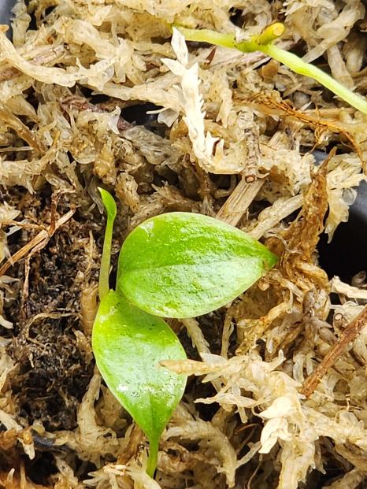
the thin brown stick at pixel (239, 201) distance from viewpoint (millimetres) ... 154
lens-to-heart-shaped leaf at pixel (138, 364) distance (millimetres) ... 145
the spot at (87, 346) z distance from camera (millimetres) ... 154
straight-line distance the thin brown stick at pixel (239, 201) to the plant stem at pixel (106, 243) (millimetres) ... 22
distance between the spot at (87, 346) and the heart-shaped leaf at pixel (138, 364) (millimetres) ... 12
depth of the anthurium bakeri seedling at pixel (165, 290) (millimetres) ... 144
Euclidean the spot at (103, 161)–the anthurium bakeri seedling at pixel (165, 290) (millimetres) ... 24
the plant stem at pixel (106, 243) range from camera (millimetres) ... 151
